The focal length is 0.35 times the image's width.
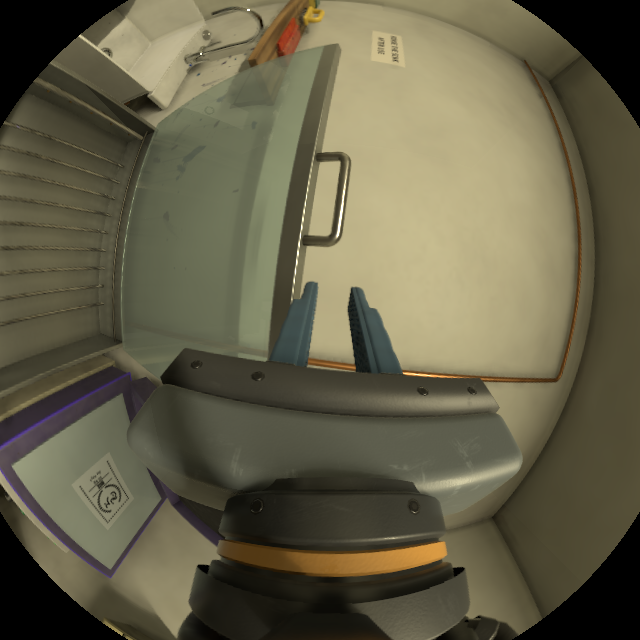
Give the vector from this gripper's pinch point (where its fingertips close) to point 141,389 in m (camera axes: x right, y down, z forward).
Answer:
(-0.548, 0.231, 0.296)

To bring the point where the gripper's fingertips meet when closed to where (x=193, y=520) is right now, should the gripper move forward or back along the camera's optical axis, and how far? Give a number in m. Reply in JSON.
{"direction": "forward", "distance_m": 0.383}

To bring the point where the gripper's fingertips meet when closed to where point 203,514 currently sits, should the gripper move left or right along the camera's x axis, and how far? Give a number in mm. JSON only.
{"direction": "left", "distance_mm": 471}

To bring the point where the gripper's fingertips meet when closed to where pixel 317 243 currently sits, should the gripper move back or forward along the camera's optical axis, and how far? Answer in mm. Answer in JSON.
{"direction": "forward", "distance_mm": 48}

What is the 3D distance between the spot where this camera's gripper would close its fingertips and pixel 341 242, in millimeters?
337

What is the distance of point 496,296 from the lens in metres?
0.49

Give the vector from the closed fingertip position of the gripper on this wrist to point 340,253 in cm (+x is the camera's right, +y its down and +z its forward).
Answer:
(3.5, -13.3, 29.9)

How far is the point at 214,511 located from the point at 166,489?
33.5cm

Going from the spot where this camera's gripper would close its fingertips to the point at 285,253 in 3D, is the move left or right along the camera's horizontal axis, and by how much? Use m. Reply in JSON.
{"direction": "left", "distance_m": 0.054}

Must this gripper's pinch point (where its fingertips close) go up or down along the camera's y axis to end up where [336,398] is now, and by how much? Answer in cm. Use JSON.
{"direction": "down", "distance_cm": 4.7}

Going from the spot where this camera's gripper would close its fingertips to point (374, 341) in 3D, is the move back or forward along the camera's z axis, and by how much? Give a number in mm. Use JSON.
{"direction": "back", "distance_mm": 87}

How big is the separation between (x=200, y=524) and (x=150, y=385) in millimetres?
682

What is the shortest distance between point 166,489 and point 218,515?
347 mm

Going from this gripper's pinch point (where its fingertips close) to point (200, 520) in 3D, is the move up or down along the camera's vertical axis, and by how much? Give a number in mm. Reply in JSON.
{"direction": "down", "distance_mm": 901}

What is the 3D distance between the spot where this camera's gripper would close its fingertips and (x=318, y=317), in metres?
0.33

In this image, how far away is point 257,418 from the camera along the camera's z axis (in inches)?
2.21

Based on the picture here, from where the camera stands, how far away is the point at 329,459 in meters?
0.05

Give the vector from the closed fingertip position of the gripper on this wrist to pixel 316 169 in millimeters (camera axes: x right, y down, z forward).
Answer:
(-17, -176, 43)

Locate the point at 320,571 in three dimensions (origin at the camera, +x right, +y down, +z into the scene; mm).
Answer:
(0, 41, 20)

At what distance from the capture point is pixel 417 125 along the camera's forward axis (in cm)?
42.5
